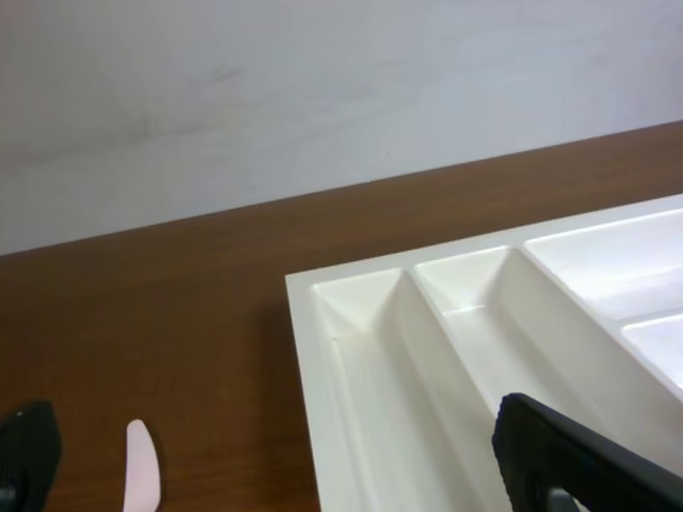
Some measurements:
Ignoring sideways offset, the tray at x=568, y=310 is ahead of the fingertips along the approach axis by 0.169 metres.
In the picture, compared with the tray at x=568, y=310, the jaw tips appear lower.
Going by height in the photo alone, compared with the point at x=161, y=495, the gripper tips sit higher.
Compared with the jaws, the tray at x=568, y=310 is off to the right.
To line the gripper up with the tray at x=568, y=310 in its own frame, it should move 0.178 metres to the right and 0.082 metres down.
